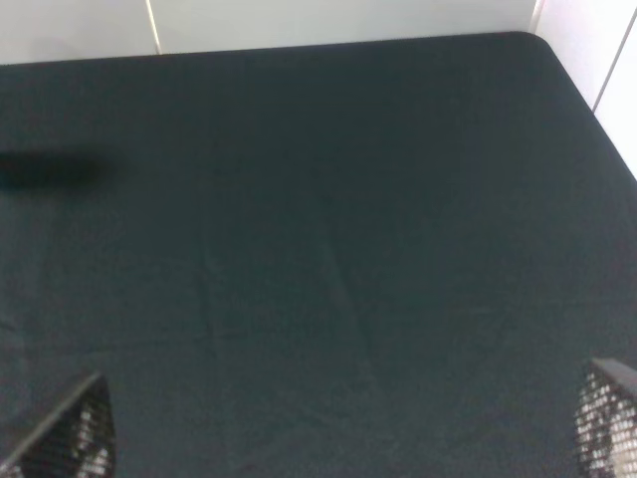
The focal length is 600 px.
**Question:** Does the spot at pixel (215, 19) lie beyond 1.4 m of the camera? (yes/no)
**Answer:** no

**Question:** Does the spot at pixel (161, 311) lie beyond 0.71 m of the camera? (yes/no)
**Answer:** no

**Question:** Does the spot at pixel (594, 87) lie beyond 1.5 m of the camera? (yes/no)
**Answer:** no

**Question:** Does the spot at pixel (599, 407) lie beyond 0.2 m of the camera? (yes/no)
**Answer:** no

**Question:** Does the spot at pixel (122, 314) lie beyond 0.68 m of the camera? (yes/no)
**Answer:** no

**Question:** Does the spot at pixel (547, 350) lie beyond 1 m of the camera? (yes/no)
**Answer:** no

